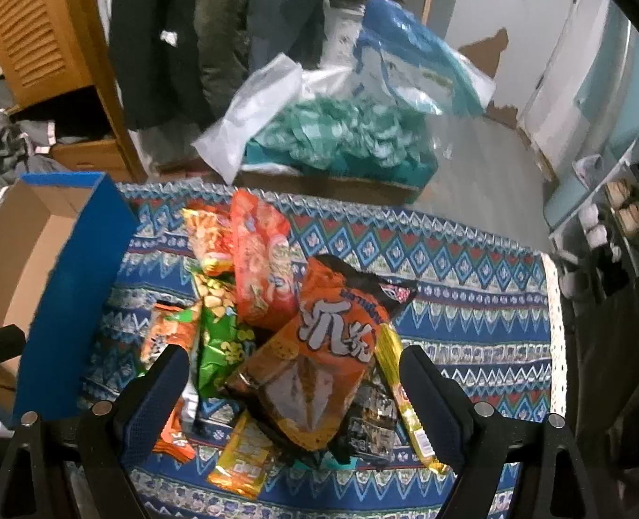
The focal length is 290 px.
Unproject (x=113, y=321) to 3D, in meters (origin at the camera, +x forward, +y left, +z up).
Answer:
(0.282, 0.252, -0.075)

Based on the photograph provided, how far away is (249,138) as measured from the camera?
44.2 cm

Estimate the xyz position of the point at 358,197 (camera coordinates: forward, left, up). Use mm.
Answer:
(547, -77, 120)

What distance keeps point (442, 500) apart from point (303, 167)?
20.70 inches

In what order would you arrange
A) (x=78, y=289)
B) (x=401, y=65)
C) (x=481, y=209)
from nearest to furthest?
(x=78, y=289) < (x=401, y=65) < (x=481, y=209)

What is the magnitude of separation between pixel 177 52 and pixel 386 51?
0.385m

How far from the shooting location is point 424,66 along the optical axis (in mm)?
335

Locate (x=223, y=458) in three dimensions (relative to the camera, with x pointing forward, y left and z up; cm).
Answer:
(17.5, 7.2, -15.4)

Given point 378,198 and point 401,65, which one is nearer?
point 401,65

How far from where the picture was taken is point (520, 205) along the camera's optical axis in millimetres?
1026

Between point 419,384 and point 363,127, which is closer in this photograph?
point 419,384

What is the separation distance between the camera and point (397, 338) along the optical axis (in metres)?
0.286

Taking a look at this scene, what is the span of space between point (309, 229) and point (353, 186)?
200 millimetres

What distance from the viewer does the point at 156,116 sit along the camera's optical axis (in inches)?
18.81

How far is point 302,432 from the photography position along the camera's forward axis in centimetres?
17.2

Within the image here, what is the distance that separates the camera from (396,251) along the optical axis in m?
0.364

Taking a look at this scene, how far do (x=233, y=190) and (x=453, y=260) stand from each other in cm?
31.5

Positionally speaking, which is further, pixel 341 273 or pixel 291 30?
pixel 291 30

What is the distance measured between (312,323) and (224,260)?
0.423 ft

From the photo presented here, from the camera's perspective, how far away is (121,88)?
16.48 inches

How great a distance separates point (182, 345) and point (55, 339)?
0.153m

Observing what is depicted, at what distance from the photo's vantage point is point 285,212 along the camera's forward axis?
36.6cm

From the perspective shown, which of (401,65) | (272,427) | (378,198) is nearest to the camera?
(272,427)
